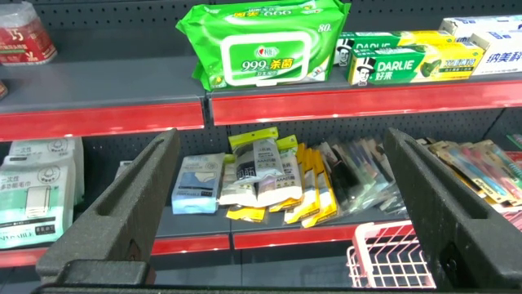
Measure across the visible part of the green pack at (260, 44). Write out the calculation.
True size ≈ 18.0 cm
Opposite edges: (194, 48), (336, 40)
Apparent size = √((336 - 194)² + (48 - 40)²) = 142 px
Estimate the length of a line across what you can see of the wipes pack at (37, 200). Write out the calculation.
True size ≈ 22.0 cm
Opposite edges: (37, 153), (37, 242)
Apparent size = 242 - 153 = 89 px
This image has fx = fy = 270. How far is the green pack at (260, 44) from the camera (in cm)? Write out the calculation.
Distance = focal length · true size / apparent size = 270 · 18.0 / 142 = 34.2 cm
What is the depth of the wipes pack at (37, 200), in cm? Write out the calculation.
Distance = focal length · true size / apparent size = 270 · 22.0 / 89 = 66.7 cm
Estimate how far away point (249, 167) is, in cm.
70.0
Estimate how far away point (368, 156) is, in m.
0.75
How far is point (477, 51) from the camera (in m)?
0.37
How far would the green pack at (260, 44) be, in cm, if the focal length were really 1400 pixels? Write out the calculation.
Distance = focal length · true size / apparent size = 1400 · 18.0 / 142 = 177.5 cm
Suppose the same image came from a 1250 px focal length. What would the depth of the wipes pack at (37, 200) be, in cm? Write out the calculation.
Distance = focal length · true size / apparent size = 1250 · 22.0 / 89 = 309.0 cm
